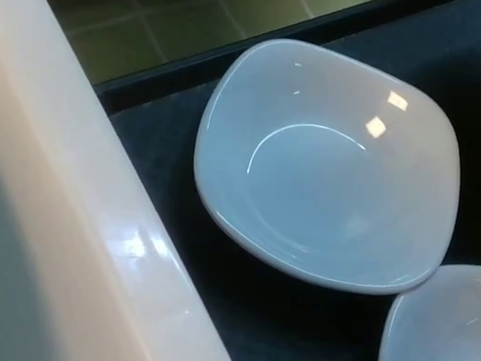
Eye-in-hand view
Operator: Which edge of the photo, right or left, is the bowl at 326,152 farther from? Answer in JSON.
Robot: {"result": "left"}
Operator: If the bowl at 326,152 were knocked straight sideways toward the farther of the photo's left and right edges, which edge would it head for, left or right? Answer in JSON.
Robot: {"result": "left"}
